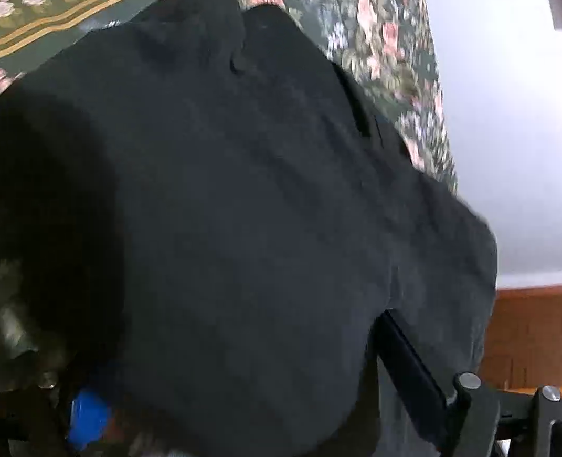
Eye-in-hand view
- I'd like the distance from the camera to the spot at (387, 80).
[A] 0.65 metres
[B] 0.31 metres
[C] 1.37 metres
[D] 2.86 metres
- [B]
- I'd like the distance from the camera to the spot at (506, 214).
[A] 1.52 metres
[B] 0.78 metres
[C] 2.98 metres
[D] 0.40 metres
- [A]
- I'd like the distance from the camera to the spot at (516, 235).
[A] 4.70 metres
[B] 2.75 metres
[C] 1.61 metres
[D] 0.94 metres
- [C]
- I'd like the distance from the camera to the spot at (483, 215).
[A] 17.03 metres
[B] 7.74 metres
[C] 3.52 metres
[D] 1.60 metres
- [D]
